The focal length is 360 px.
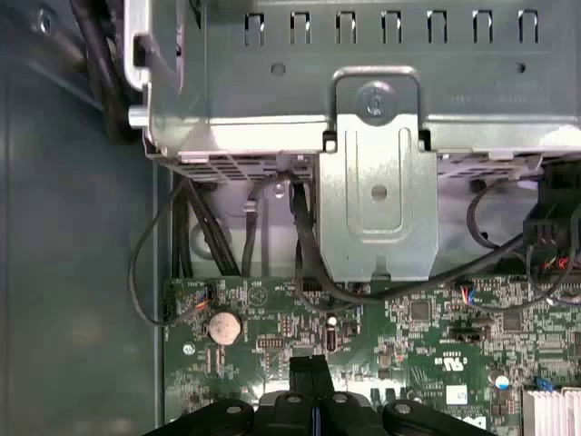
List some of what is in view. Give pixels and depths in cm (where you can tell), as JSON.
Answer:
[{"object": "metal drive cage", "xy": [372, 181]}, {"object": "coin battery", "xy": [225, 326], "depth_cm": 22.2}]

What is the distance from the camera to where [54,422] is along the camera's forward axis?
128 mm

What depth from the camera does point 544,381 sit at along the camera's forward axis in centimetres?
21.8

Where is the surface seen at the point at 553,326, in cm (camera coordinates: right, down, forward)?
(16.3, 6.5, 22.0)

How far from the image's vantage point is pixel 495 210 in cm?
22.9

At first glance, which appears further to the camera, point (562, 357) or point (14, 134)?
point (562, 357)

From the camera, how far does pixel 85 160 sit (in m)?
0.152

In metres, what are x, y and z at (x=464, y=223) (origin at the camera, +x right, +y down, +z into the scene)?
(0.116, 0.001, 0.237)

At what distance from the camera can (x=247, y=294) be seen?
0.226 m

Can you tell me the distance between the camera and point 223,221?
22.9 centimetres

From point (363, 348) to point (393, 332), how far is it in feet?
0.069

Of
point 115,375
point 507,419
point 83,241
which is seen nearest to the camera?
point 83,241

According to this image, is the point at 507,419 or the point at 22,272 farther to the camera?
the point at 507,419

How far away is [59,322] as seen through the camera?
13.2cm

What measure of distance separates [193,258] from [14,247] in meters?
0.122

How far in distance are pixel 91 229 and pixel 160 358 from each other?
10.9cm

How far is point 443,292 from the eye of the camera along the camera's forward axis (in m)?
0.225
